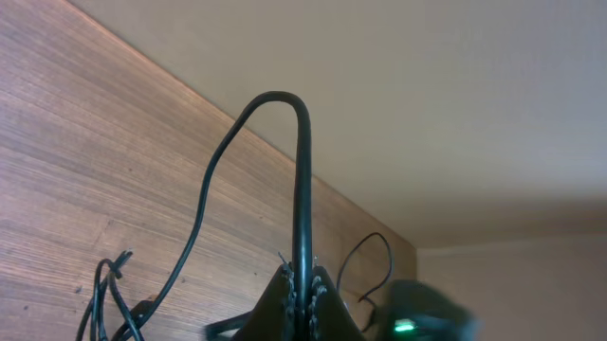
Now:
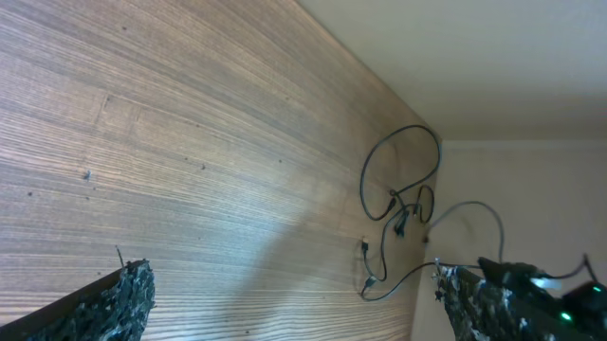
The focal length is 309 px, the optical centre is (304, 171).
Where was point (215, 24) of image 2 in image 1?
[201, 162]
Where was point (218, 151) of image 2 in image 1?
[198, 265]
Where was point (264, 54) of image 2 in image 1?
[240, 183]
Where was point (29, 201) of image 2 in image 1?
[23, 314]
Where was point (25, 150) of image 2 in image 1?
[32, 267]
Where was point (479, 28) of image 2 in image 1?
[410, 154]
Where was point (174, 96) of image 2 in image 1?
[164, 219]
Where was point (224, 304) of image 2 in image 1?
out of view
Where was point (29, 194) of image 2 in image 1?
[25, 308]
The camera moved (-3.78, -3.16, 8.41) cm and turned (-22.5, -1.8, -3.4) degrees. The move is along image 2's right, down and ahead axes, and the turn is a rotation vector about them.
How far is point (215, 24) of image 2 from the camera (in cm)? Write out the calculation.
In image 1: (201, 162)
Lens distortion: small
With the camera's turn undone = (201, 162) rotated by (22.5, 1.8, 3.4) degrees = (207, 26)
Disparity in x = 207 - 215 = -8 px, too small to triangulate
Depth ~ 43.9 cm
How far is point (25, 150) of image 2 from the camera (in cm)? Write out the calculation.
In image 1: (32, 267)
Lens distortion: small
With the camera's turn undone = (32, 267) rotated by (22.5, 1.8, 3.4) degrees = (55, 127)
Disparity in x = 55 - 25 = 30 px
Pixels from centre = 55 - 304 = -249 px
Depth = (focal length * move right - pixels from centre * move ahead) / disparity = (309 * (-3.78) - (-249) * 8.41) / 30 = (-1168.02 - (-2094.09)) / 30 = 926.07 / 30 = 30.9 cm
